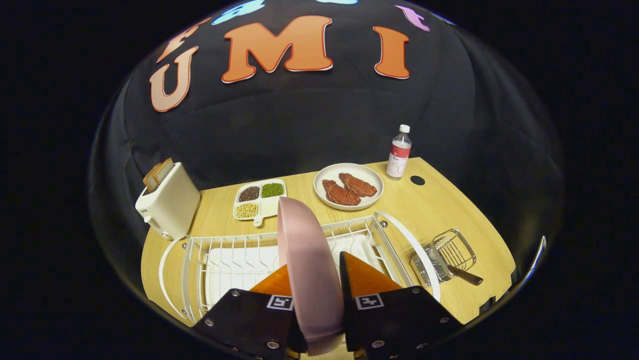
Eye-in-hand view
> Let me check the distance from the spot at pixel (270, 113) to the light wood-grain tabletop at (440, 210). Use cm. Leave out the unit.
60.6
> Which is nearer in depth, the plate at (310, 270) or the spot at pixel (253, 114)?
plate at (310, 270)
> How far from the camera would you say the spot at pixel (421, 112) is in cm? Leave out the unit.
52.5
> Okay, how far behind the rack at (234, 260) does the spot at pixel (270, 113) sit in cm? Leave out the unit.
19.0
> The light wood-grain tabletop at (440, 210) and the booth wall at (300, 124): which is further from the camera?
booth wall
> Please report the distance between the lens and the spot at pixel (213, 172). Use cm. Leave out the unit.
54.4
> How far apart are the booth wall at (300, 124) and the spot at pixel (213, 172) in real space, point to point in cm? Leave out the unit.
40.0
